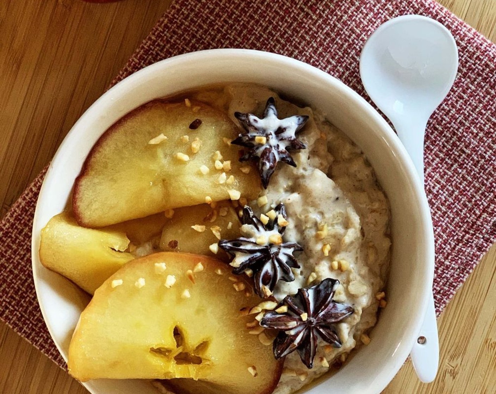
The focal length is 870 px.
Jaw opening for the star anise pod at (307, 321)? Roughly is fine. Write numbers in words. three centimetres
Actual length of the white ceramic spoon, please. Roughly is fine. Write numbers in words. fourteen centimetres
